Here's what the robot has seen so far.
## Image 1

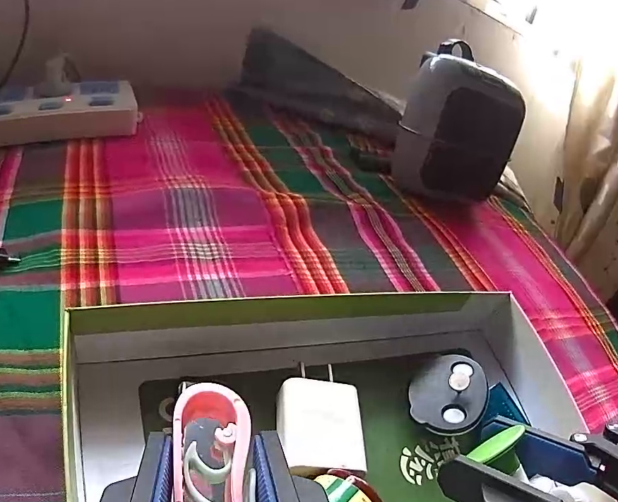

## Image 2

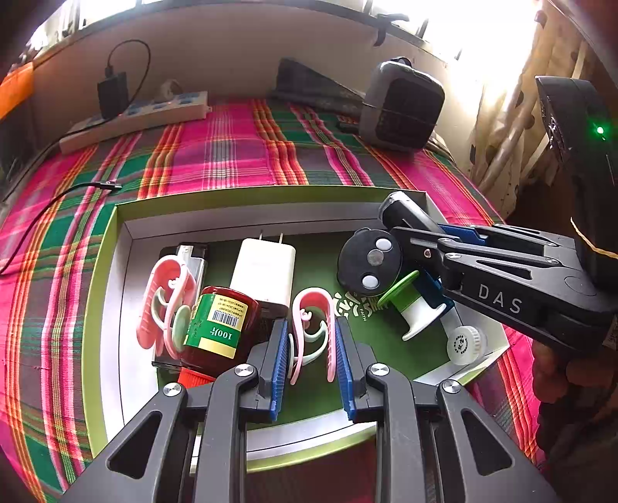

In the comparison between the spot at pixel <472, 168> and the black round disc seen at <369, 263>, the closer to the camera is the black round disc seen at <369, 263>.
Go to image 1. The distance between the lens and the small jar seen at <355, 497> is 12.4 cm.
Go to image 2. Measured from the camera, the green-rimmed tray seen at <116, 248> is 11.2 cm away.
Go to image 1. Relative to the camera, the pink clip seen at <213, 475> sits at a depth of 9.4 cm.
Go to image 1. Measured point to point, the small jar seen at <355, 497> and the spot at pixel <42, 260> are 18.8 cm apart.
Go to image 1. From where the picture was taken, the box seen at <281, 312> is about 18.3 cm away.
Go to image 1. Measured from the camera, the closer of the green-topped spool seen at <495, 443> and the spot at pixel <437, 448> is the green-topped spool seen at <495, 443>.
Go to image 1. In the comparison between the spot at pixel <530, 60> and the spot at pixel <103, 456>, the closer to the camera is the spot at pixel <103, 456>.
